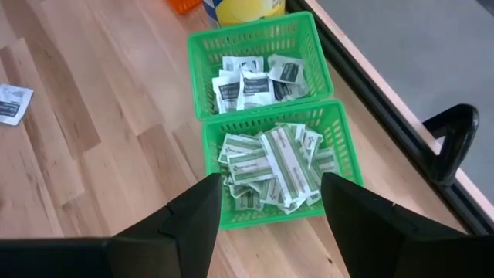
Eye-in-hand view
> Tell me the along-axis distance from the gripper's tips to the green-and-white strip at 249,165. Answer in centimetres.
about 14.6cm
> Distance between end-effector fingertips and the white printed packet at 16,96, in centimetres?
about 43.7cm
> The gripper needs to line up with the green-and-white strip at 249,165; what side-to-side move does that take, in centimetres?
left by 1.3cm
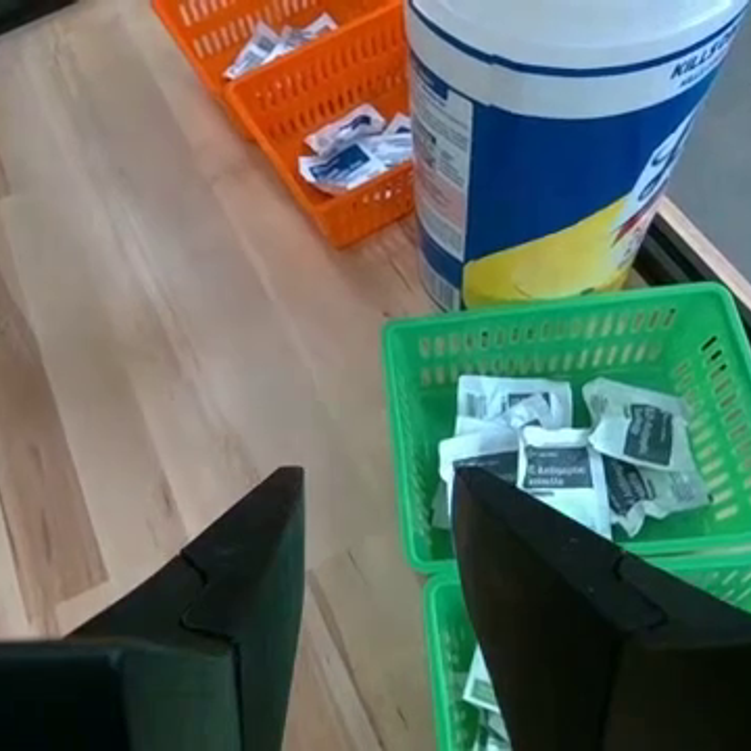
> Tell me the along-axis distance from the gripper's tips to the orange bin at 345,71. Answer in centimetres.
about 35.9cm
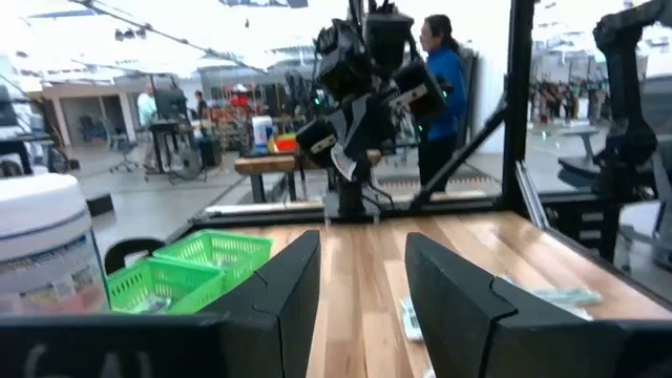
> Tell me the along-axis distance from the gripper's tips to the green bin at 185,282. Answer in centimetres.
about 31.2cm
